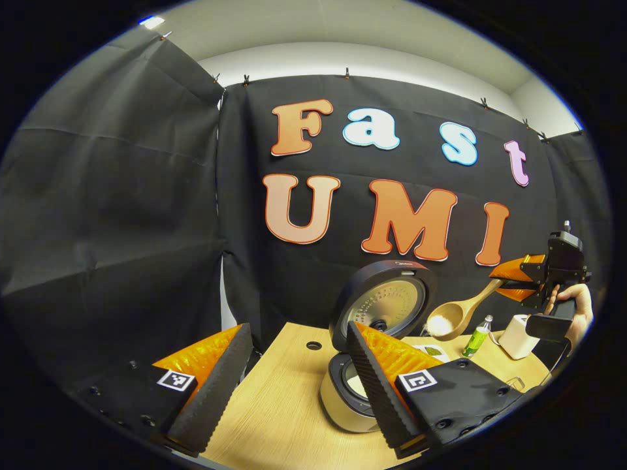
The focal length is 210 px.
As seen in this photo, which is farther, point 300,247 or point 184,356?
point 300,247

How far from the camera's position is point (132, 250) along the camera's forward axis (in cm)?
45.1

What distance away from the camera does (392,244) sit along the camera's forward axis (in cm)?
77.7

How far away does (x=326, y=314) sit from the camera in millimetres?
883

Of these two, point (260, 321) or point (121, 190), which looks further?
point (260, 321)

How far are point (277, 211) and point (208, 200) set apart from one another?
0.333m

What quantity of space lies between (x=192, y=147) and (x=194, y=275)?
2.044 feet

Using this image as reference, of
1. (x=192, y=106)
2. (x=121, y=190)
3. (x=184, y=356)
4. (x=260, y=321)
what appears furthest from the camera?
(x=260, y=321)

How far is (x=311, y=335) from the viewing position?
2.479 feet

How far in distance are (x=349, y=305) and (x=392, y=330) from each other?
0.185m

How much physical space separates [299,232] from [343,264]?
0.238 metres

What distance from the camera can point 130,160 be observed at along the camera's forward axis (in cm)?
40.9

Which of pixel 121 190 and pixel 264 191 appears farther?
pixel 264 191

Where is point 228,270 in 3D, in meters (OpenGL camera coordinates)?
(-0.426, -0.203, -0.970)

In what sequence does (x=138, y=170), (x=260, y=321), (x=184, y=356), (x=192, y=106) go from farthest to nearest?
(x=260, y=321), (x=192, y=106), (x=138, y=170), (x=184, y=356)

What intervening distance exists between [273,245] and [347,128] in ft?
2.222

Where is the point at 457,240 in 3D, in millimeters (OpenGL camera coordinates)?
(605, -23, -723)

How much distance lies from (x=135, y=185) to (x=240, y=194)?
1.702ft

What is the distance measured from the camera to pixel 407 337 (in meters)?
0.733

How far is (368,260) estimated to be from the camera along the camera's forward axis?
805 mm

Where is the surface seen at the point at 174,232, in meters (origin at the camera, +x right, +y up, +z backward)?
(-0.513, 0.015, -0.646)

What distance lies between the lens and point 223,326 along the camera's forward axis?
0.993m

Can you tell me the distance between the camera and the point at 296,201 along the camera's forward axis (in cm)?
85.6
